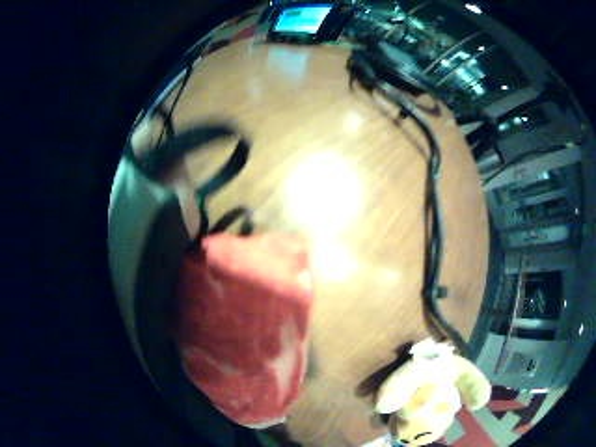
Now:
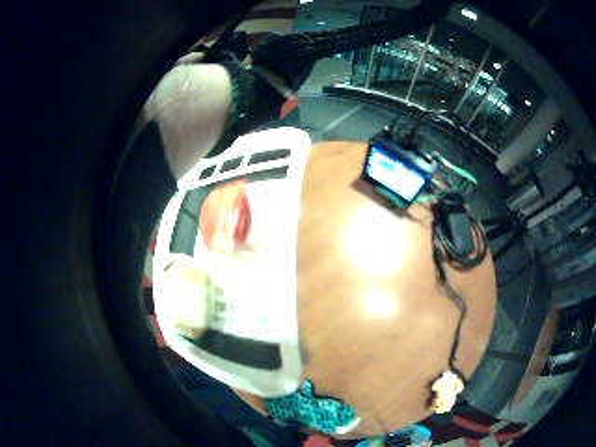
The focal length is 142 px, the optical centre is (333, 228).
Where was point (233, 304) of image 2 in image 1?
out of view
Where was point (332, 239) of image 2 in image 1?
out of view
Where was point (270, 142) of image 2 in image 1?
out of view
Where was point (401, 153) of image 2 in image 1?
out of view
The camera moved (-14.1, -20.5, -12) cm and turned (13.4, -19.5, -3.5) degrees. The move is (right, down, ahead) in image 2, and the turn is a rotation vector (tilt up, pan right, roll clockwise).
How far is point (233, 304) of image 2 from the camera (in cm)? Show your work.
Match in image 1: out of view, so can't triangulate
Depth: about 16.4 cm
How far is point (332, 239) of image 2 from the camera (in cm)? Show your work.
Match in image 1: out of view, so can't triangulate
Depth: about 26.7 cm
